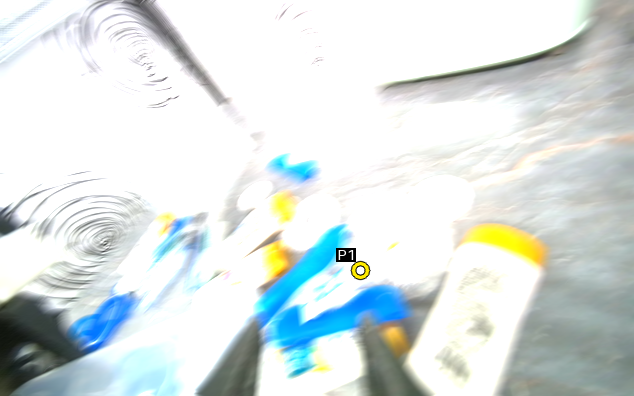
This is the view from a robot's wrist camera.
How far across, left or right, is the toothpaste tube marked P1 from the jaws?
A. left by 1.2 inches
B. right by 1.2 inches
B
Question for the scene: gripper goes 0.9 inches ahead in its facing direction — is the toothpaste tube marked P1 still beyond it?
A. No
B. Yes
B
